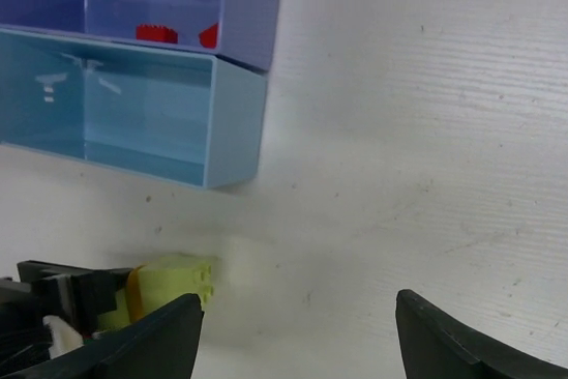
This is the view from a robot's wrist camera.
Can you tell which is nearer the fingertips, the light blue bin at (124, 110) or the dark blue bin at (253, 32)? the dark blue bin
